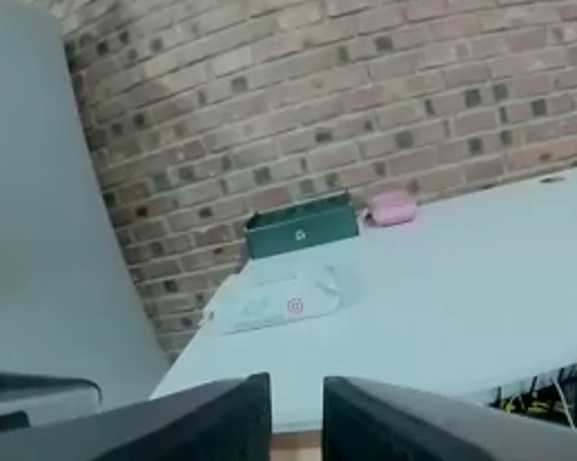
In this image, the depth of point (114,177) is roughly 93.0 centimeters.
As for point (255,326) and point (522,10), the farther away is point (522,10).
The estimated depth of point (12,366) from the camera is 51.4 centimeters.
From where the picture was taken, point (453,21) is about 70.5 centimeters away.
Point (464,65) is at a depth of 73.4 centimeters.
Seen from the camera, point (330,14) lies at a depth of 74.1 centimeters.
